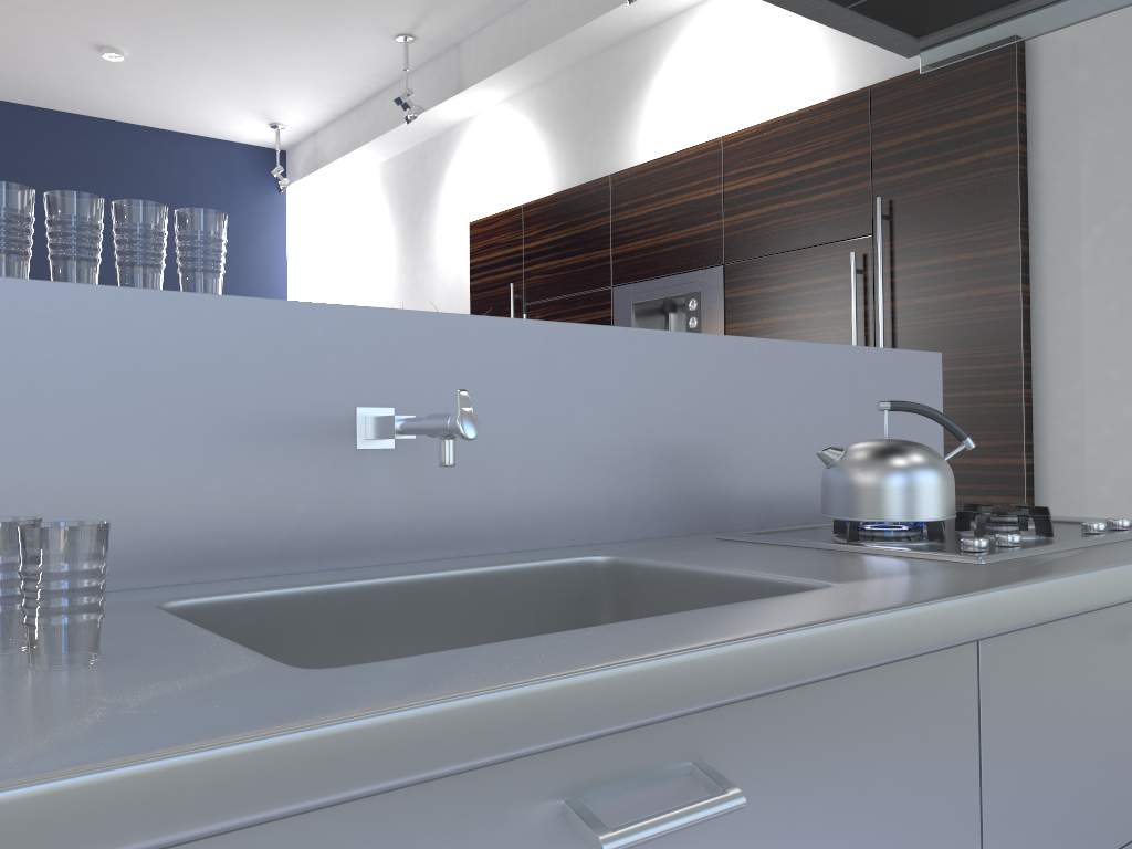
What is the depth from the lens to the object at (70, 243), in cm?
127.5
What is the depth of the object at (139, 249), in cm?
132.5
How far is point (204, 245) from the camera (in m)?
1.339
